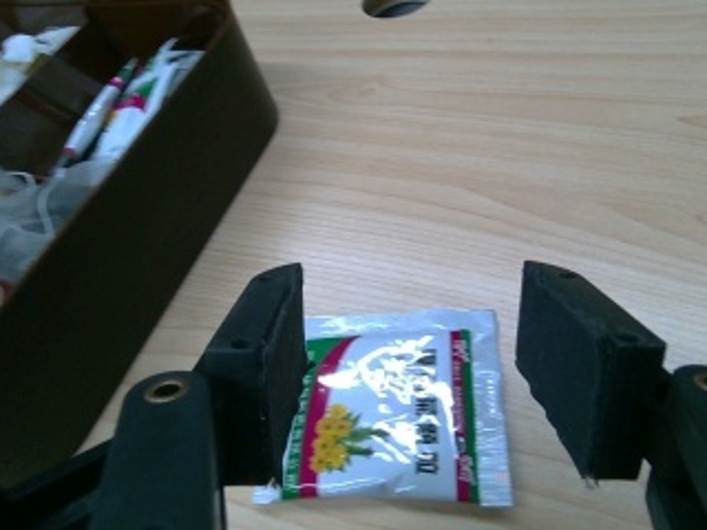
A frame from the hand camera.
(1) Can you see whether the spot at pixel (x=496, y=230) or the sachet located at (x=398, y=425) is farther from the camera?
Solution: the spot at pixel (x=496, y=230)
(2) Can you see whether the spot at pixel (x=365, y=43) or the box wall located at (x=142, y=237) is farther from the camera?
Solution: the spot at pixel (x=365, y=43)
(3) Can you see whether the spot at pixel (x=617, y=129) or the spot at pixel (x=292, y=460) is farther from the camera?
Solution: the spot at pixel (x=617, y=129)
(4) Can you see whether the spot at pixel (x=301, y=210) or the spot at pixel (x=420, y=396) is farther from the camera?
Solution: the spot at pixel (x=301, y=210)
